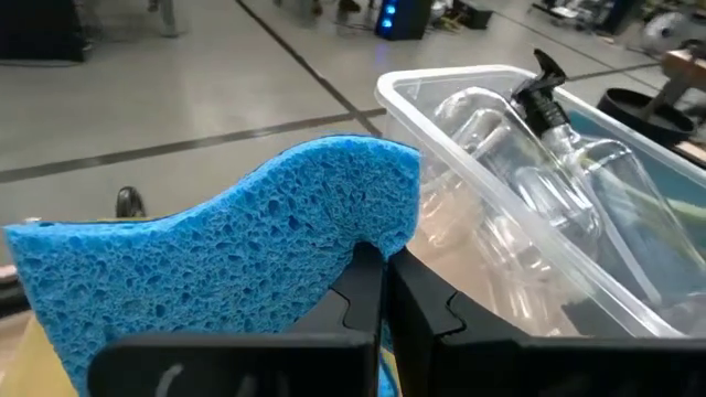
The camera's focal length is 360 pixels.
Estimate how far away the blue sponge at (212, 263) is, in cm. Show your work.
Physical size ≈ 10.9 cm
Edge pixels: (37, 313), (417, 207)
Apparent size = sqrt((417 - 37)^2 + (313 - 207)^2) = 395 px
Distance = focal length * physical size / apparent size = 360 * 10.9 / 395 = 9.9 cm
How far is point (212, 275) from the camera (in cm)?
10.0
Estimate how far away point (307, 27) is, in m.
3.104
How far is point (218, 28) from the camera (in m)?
2.744
